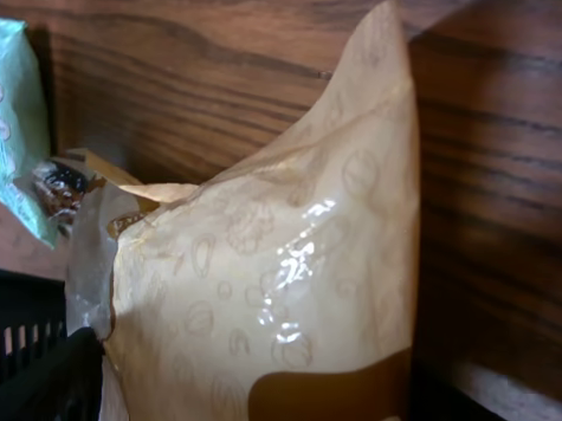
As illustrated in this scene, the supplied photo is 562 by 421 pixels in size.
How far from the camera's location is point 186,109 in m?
0.126

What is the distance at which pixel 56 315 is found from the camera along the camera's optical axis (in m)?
0.141

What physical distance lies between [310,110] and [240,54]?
3.1 centimetres

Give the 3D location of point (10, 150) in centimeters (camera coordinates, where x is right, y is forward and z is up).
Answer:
(-13.4, 17.6, 3.0)

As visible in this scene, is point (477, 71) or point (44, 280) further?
point (44, 280)

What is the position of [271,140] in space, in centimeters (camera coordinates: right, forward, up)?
(-0.3, 11.0, 2.0)

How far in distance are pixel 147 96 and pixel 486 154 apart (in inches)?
4.33

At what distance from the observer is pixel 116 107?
149 millimetres

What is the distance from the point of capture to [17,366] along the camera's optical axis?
0.454ft

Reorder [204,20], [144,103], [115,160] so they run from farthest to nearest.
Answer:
1. [115,160]
2. [144,103]
3. [204,20]

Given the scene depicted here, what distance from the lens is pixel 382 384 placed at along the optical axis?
0.069m

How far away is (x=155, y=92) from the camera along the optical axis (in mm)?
133

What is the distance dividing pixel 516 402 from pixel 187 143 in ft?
0.379

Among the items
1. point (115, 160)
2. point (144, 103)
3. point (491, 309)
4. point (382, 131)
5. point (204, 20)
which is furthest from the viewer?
point (115, 160)

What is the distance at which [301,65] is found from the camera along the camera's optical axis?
9.8 cm

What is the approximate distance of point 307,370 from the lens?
0.068 metres

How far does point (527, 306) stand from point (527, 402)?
0.079ft

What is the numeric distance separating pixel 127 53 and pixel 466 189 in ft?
0.395

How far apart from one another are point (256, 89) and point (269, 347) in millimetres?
70

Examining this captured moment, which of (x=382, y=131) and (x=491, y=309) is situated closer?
(x=382, y=131)

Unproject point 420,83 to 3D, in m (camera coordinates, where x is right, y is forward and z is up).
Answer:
(0.029, 0.084, 0.027)

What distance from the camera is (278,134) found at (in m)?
0.108

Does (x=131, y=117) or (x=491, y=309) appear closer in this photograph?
(x=491, y=309)
